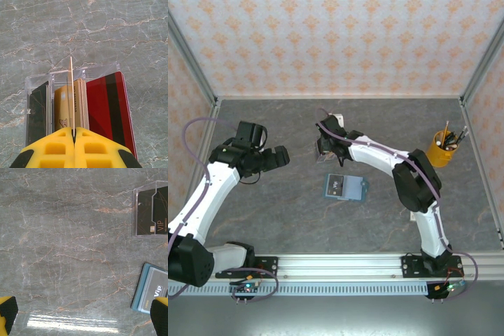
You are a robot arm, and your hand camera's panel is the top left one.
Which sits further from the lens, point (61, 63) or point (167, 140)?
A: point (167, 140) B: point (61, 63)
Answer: B: point (61, 63)
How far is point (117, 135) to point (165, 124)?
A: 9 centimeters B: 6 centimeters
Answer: A: 9 centimeters
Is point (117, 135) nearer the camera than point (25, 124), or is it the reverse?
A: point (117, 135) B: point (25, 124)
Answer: A: point (117, 135)
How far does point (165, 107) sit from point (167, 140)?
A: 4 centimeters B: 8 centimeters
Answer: A: 4 centimeters
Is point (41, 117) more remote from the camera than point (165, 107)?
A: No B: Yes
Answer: A: No
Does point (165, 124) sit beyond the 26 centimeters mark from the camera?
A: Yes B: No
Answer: B: No
